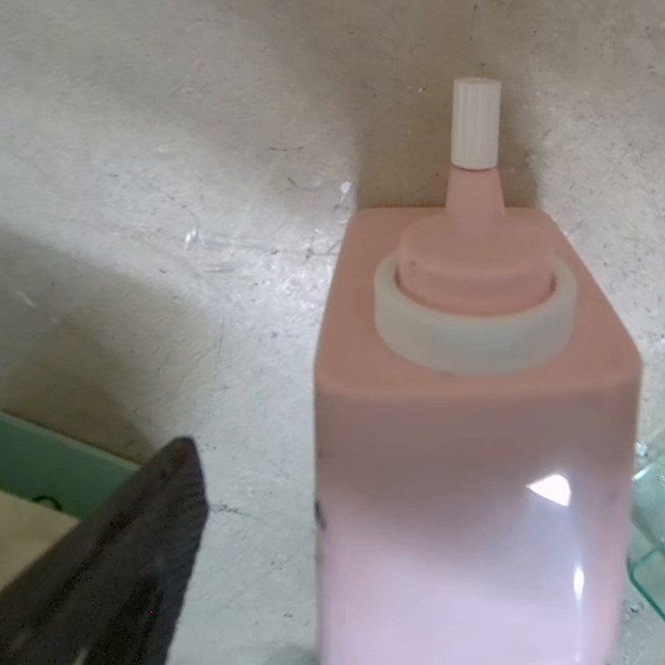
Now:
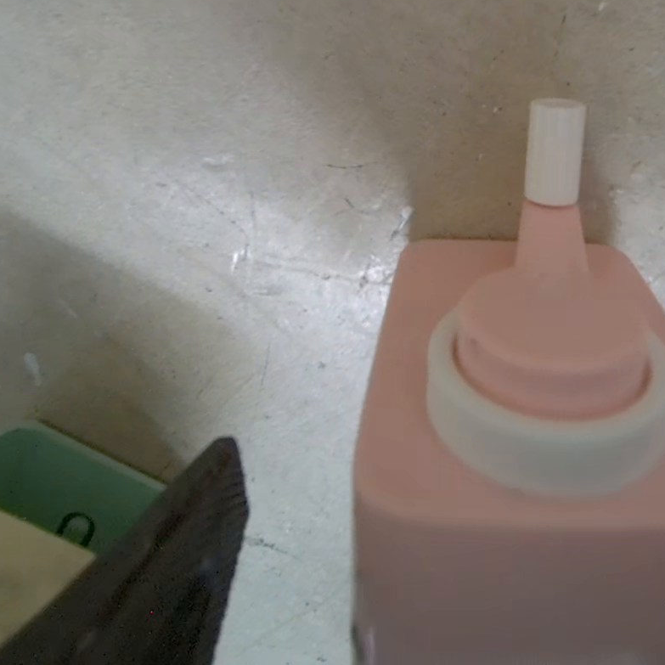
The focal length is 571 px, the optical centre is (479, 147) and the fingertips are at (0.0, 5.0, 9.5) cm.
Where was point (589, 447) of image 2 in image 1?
[507, 334]
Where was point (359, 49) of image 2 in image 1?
[293, 41]
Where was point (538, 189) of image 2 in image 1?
[462, 156]
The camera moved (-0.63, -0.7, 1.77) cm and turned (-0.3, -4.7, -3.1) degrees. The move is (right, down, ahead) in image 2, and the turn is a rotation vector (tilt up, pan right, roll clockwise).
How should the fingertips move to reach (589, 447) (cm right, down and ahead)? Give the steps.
Same point in image 1: (507, 334)
Lens distortion: small
With the camera's turn undone = (507, 334) rotated by (0.3, 4.7, 3.1) degrees = (544, 334)
Disparity in y = 334 − 447 = -113 px
Pixels from centre = 334 − 147 = 187 px
Depth = (focal length × move down − pixels from centre × move ahead) ÷ disparity = (571 × (-0.7) − 187 × 1.77) ÷ (-113) = (-399.7 − 330.99) ÷ (-113) = -730.69 ÷ (-113) = 6.5 cm
Right of the camera ≈ 1.2 cm
Down from the camera ≈ 3.2 cm
Offset = (right, down, depth) − fingertips = (1.2, 3.2, 6.5) − (0.0, 5.0, 9.5) = (1.2, -1.8, -3.0) cm
Between the fingers? no
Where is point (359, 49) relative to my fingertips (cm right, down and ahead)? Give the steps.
Same point in image 1: (293, 41)
Lens distortion: small, but non-square pixels can throw off triangulation
Estimated depth ≈ 12.8 cm
Right of the camera = (x − centre x) × depth ÷ focal length = (359 − 479) × 12.8 ÷ 571 = -2.7 cm
Down from the camera = (y − centre y) × depth ÷ focal length = (49 − 147) × 12.8 ÷ 571 = -2.2 cm
Offset = (right, down, depth) − fingertips = (-2.7, -2.2, 12.8) − (0.0, 5.0, 9.5) = (-2.7, -7.2, 3.3) cm
Between the fingers? no
